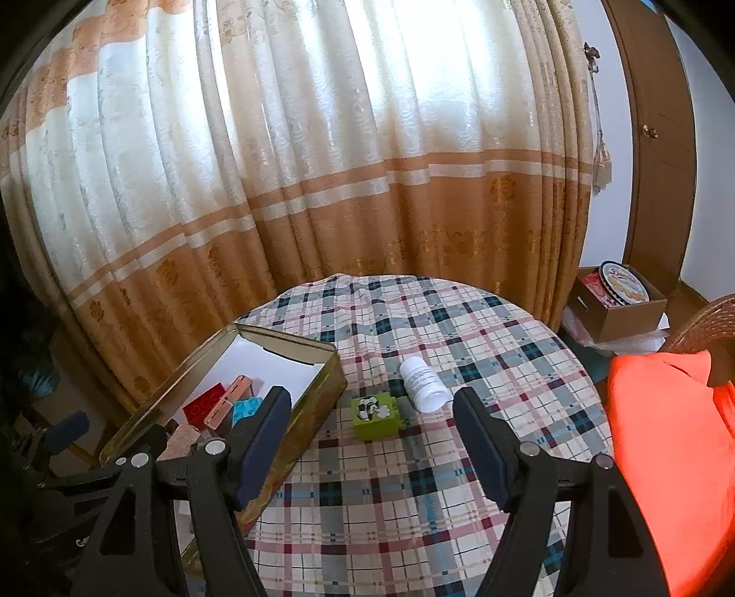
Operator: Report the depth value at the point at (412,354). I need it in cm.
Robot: 33.6cm
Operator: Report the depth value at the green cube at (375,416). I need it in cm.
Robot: 24.3cm
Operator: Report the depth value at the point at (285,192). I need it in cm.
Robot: 55.9cm
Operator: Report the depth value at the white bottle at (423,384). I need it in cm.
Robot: 25.7cm
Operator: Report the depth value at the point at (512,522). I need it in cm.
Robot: 4.7cm
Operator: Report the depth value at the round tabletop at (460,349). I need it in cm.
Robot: 32.7cm
